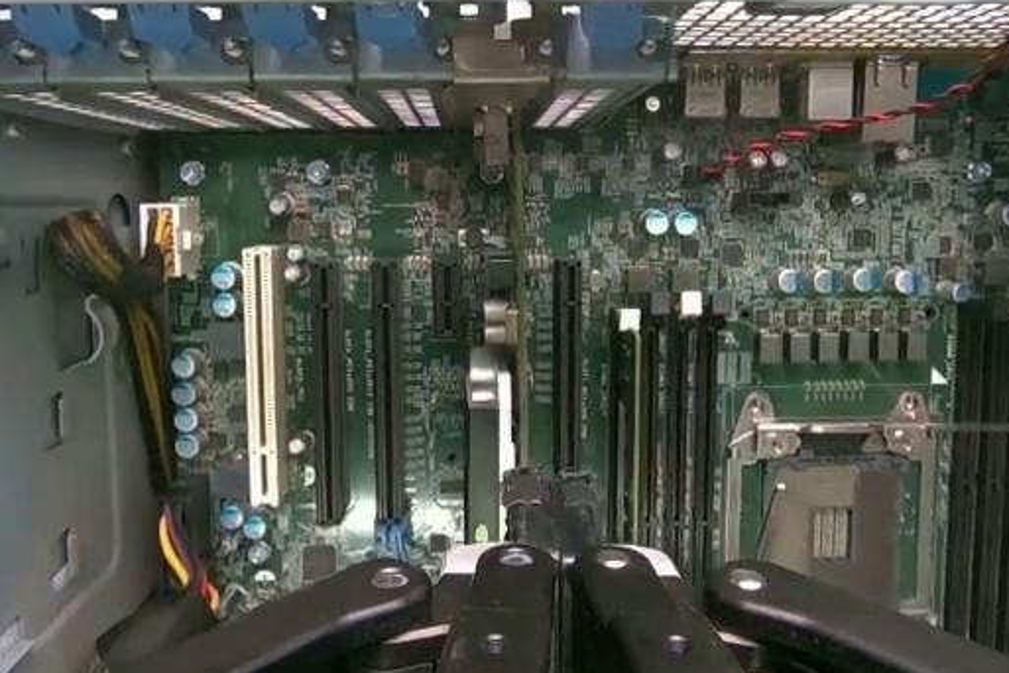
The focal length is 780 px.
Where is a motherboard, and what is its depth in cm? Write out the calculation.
Location: (636, 329)
Endpoints: (171, 360), (954, 345)
Span in pixels = √((954 − 171)² + (360 − 345)²) = 783 px
True span ≈ 27.2 cm
Distance from the camera = focal length × true span ÷ span in pixels = 780 × 27.2 ÷ 783 = 27.1 cm
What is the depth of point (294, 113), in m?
0.210
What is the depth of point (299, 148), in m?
0.261
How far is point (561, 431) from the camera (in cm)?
26.9
